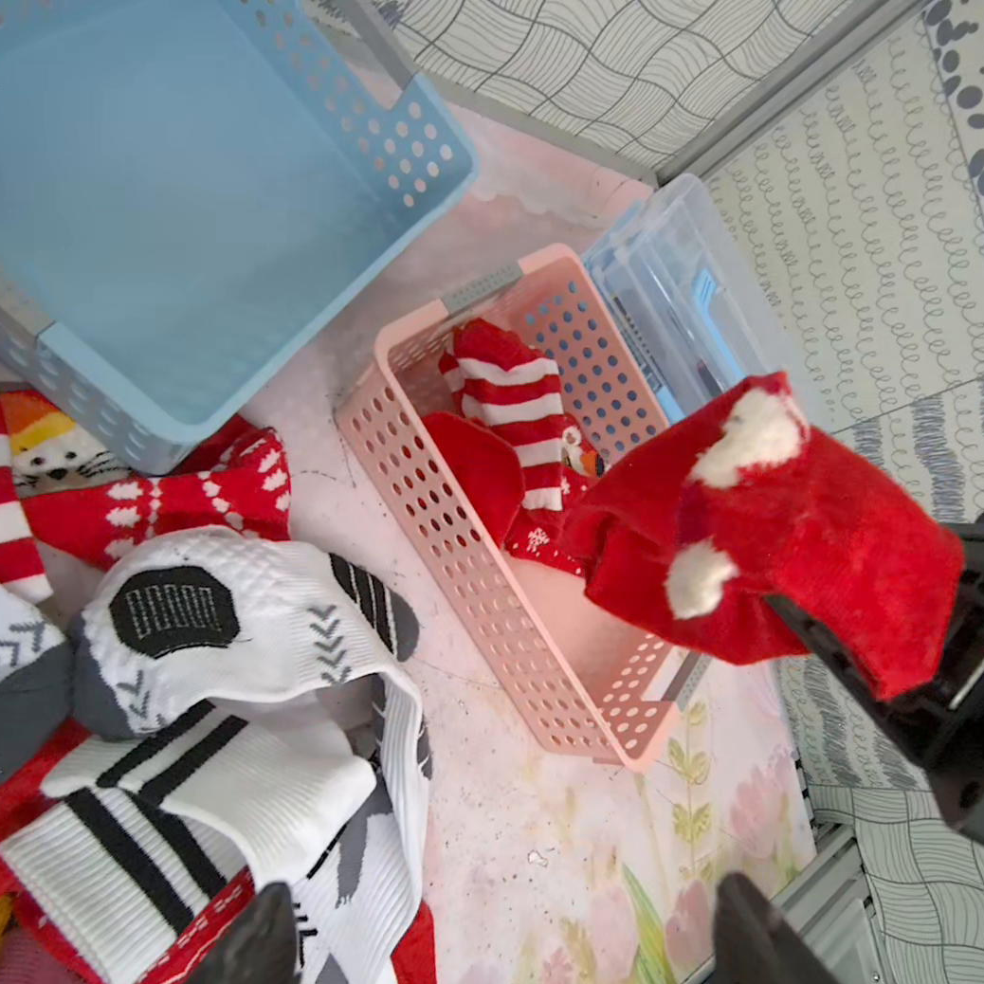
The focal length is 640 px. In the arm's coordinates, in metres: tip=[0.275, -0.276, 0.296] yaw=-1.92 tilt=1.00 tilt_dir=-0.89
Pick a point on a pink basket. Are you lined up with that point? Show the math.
Pink basket: pixel (592, 646)
Going straight down, the gripper lands at: (171, 839)
Error right in the image ≈ 0.300 m
Error up in the image ≈ 0.119 m
Image right, in the arm's axes = (cos(yaw), sin(yaw)) = (cos(-1.92), sin(-1.92)) = (-0.342, -0.940)
Image up, in the arm's axes = (-sin(yaw), cos(yaw)) = (0.940, -0.342)
Move = error right * image right + error up * image up = 0.300 * (-0.342, -0.940) + 0.119 * (0.940, -0.342) = (0.009, -0.323) m
New position = tip + move = (0.275, -0.276) + (0.009, -0.323) = (0.284, -0.599) m
Distance to move = sqrt(0.009^2 + (-0.323)^2) = 0.323 m
Lined up (within 0.02 m)? 0.323 >= 0.02, so no
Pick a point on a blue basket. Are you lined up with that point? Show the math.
Blue basket: pixel (143, 179)
Going straight down, the gripper lands at: (171, 839)
Error right in the image ≈ -0.055 m
Error up in the image ≈ 0.325 m
Image right, in the arm's axes = (cos(yaw), sin(yaw)) = (cos(-1.92), sin(-1.92)) = (-0.342, -0.940)
Image up, in the arm's axes = (-sin(yaw), cos(yaw)) = (0.940, -0.342)
Move = error right * image right + error up * image up = -0.055 * (-0.342, -0.940) + 0.325 * (0.940, -0.342) = (0.324, -0.059) m
New position = tip + move = (0.275, -0.276) + (0.324, -0.059) = (0.599, -0.335) m
Distance to move = sqrt(0.324^2 + (-0.059)^2) = 0.329 m
Lined up (within 0.02 m)? 0.329 >= 0.02, so no
